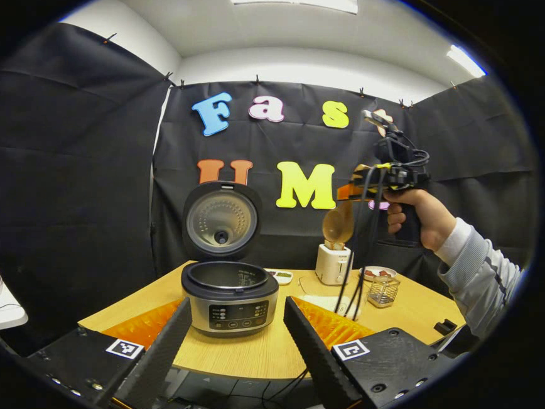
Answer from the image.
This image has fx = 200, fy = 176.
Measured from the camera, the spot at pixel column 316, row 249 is 1.056 m away.
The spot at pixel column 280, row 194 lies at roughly 1.064 m from the camera.
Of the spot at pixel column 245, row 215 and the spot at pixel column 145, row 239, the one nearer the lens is the spot at pixel column 245, row 215.
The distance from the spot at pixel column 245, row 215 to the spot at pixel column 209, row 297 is 0.279 m.
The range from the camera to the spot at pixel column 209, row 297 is 0.314 m.
